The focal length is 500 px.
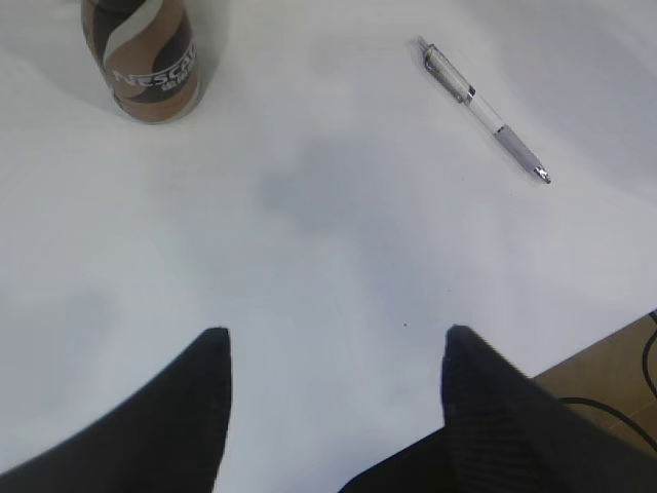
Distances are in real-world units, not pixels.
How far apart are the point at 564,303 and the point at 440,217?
0.109 meters

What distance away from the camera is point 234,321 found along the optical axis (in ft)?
1.061

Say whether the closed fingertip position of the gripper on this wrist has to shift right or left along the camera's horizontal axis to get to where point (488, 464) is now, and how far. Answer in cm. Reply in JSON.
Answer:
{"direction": "right", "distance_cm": 2.7}

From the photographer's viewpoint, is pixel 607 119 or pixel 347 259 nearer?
pixel 347 259

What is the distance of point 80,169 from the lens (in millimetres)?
327

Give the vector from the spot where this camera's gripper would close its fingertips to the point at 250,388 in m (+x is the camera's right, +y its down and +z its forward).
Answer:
(-0.051, 0.067, 0.196)

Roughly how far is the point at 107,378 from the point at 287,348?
109 millimetres

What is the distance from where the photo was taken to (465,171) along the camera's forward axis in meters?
0.378

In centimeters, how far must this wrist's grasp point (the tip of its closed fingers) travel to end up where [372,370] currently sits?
22.2

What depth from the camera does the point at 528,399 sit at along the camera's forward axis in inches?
3.39

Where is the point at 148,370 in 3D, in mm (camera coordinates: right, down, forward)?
(-109, 85, 308)

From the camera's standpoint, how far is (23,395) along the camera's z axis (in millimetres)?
293

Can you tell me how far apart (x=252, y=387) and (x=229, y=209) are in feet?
0.382

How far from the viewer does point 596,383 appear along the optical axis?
101.1cm

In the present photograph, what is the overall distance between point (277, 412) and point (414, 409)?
8.9 cm

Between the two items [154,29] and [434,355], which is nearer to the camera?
[154,29]

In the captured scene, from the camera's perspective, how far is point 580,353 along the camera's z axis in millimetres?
363

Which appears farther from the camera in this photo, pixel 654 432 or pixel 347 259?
pixel 654 432

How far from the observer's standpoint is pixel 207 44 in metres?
0.364

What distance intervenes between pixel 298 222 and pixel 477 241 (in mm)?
131

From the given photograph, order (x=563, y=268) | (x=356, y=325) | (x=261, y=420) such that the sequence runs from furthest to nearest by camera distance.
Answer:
(x=563, y=268) > (x=356, y=325) > (x=261, y=420)

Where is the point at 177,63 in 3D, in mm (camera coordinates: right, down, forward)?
(-85, -94, 286)

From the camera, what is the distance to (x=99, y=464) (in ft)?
0.219

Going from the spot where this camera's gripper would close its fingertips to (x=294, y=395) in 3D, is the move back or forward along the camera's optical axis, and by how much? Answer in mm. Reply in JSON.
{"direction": "forward", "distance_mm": 199}

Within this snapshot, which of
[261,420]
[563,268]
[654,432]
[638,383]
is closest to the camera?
[261,420]

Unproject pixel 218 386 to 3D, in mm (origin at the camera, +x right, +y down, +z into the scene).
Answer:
(-23, 32, 105)

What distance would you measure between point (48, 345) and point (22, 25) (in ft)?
0.702
